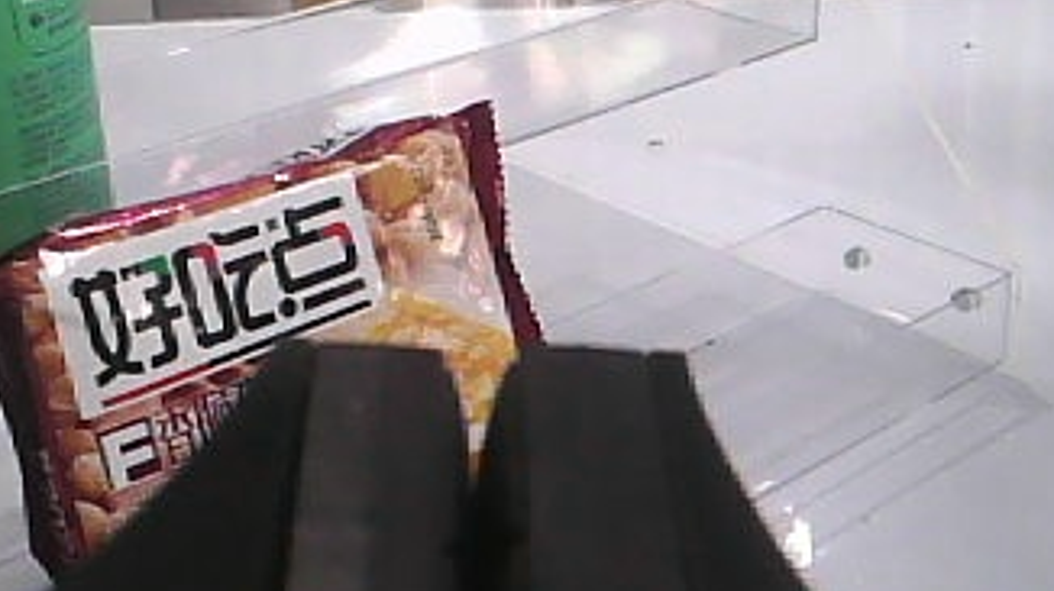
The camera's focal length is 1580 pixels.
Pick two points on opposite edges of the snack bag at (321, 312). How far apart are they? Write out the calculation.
Real span ≈ 13.2 cm
Edge pixels: (6, 416), (507, 252)
Span in the image = √((507 − 6)² + (416 − 252)²) = 527 px
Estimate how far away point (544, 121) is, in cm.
47.6
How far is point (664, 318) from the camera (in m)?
0.568
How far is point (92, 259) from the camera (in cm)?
34.7
